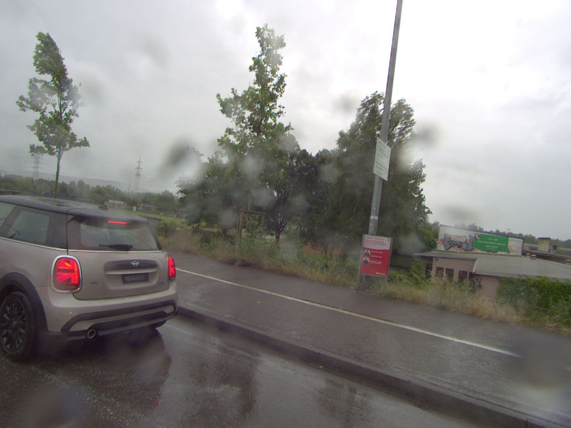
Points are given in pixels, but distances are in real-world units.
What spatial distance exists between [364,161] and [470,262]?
1392 centimetres

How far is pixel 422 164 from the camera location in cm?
3298

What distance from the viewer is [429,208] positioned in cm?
5195

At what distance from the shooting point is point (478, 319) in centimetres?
676

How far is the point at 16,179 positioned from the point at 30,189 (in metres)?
0.91

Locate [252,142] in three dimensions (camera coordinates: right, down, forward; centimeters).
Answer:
(-101, -209, 1077)

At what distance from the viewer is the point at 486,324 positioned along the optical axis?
21.1ft

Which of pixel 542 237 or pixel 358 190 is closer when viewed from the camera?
pixel 358 190

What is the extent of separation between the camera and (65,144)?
16736 millimetres

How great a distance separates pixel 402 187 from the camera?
37.2m

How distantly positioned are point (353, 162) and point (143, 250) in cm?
3208

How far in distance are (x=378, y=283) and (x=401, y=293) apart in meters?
0.80

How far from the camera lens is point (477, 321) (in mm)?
6605

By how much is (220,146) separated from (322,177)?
96.7 ft

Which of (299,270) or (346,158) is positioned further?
(346,158)

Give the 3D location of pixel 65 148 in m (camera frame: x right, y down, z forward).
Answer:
(-10.57, -3.01, 16.47)

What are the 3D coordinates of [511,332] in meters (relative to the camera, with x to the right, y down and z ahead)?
(3.86, 1.94, 6.15)

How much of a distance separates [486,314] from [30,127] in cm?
2018

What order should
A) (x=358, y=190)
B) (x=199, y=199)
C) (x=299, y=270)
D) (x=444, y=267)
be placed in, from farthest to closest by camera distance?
(x=199, y=199) > (x=444, y=267) > (x=358, y=190) > (x=299, y=270)

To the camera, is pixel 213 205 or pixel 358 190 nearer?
pixel 358 190

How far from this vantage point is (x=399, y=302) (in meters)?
7.35

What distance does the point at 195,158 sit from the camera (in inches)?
1666

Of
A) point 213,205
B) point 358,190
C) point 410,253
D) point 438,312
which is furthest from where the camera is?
point 410,253
